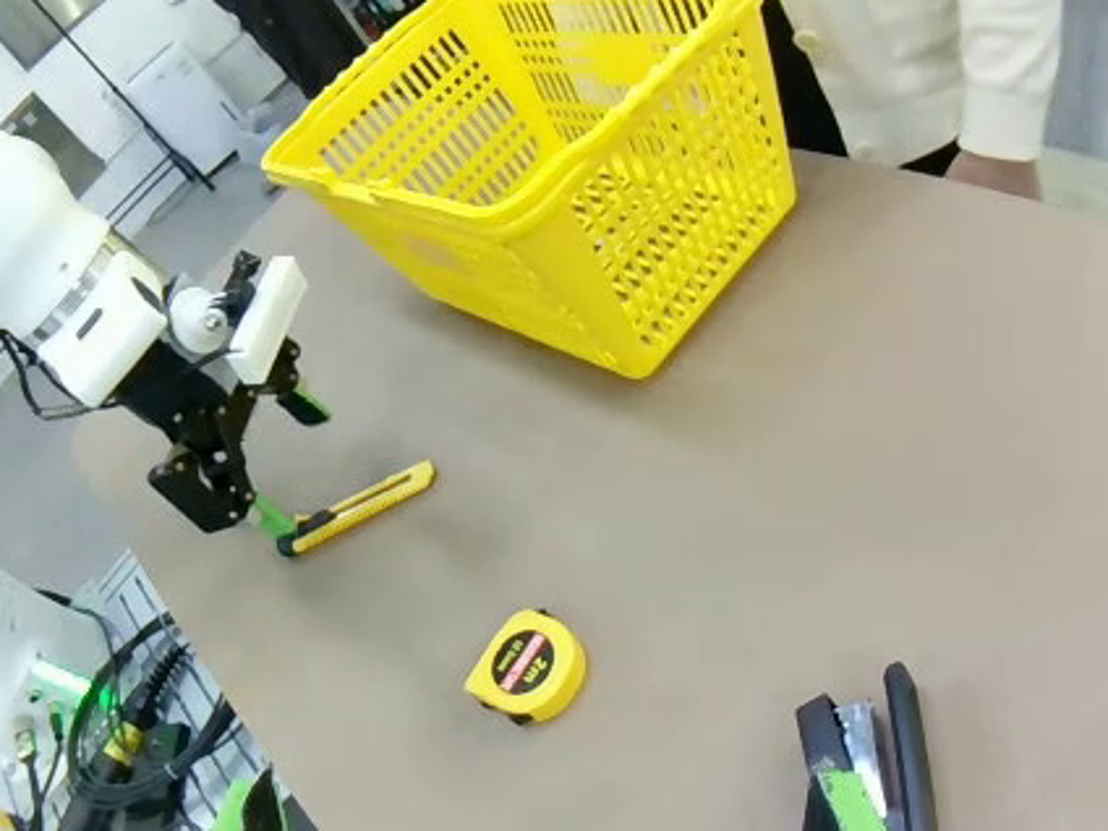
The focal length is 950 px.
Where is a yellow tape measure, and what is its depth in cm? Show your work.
Location: (526, 667)
Opposite edges: (502, 715), (563, 624)
Span in the image = sqrt((563 - 502)**2 + (715 - 624)**2) = 110 px
Actual span ~ 6.0 cm
Depth = focal length * actual span / span in the image = 950 * 6.0 / 110 = 51.8 cm
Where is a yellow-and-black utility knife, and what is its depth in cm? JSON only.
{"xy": [356, 510], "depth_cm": 69.1}
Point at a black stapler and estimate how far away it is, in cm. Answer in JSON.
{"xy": [900, 774], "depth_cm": 37.8}
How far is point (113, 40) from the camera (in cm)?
366.9
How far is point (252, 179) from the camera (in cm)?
384.0
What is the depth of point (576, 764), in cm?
49.5
